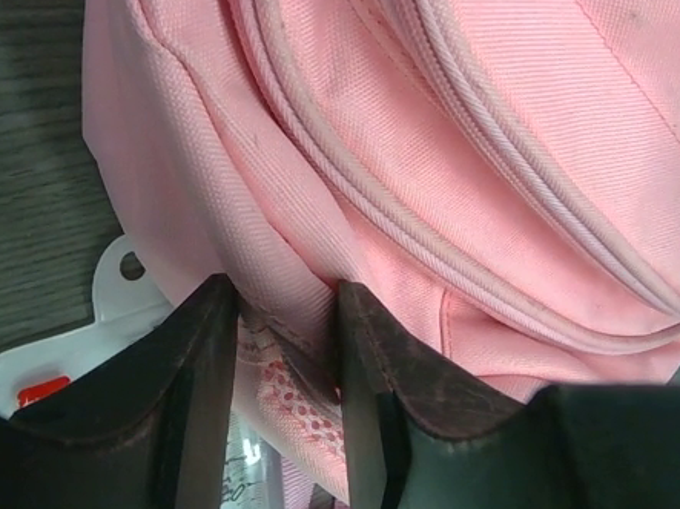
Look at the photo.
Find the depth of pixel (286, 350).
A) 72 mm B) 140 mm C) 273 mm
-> B
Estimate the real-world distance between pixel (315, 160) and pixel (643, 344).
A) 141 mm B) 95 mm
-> A
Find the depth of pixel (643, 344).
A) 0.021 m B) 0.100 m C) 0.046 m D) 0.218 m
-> D
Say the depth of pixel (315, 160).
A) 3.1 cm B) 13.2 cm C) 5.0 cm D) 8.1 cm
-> B
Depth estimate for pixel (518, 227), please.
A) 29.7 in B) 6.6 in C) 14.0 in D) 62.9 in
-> B
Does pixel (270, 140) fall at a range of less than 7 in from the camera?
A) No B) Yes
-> B
